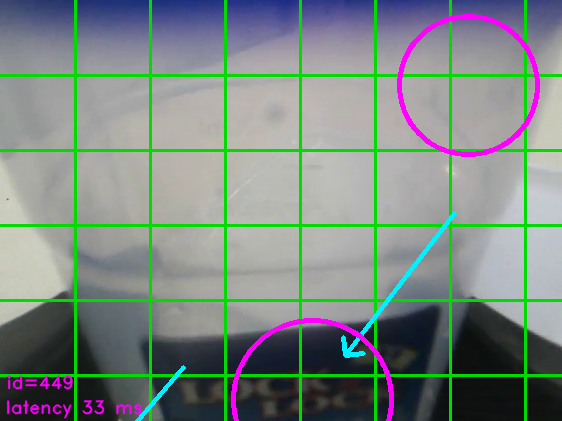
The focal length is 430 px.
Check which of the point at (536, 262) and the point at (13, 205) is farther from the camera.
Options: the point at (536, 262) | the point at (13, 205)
the point at (13, 205)
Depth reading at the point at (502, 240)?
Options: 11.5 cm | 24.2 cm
24.2 cm
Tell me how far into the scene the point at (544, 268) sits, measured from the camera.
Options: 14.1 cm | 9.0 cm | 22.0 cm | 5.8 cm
22.0 cm
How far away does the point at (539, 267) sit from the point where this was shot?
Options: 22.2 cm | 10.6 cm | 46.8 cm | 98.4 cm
22.2 cm
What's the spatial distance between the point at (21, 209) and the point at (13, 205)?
1.0 cm
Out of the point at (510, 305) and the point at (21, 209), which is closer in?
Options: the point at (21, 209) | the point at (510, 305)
the point at (510, 305)
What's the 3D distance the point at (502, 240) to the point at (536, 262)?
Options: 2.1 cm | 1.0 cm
2.1 cm
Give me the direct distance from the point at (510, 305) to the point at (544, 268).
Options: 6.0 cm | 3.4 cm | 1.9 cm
3.4 cm
